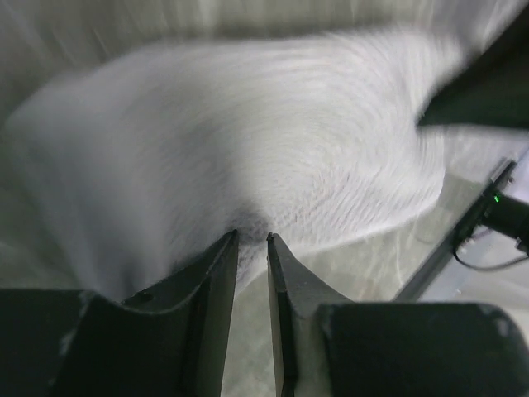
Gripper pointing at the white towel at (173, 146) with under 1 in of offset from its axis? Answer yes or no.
no
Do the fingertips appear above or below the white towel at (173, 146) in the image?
below
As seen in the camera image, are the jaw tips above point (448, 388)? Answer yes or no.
yes
